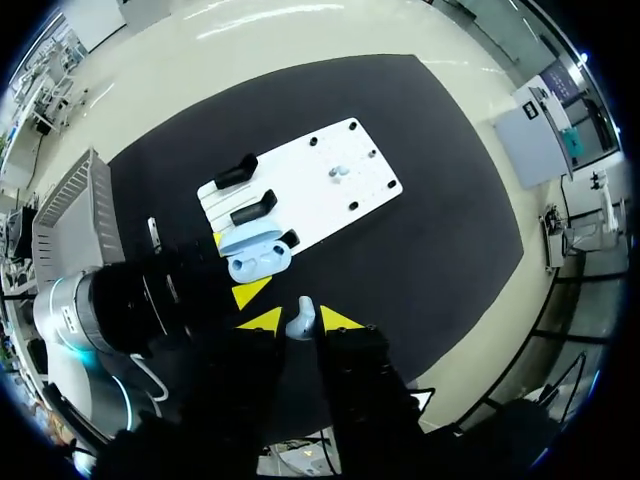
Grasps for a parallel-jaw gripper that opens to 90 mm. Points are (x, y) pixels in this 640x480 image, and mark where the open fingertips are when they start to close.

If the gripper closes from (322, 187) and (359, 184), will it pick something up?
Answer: No

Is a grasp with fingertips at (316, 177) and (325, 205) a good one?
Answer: No

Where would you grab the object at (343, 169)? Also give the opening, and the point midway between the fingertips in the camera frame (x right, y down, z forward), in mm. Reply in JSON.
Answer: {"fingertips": [[334, 162], [344, 188]], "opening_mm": 45, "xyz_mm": [48, -88, 309]}

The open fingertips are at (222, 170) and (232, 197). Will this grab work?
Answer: Yes

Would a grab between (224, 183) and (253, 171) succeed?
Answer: No

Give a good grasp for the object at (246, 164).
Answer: [[231, 165], [245, 190]]

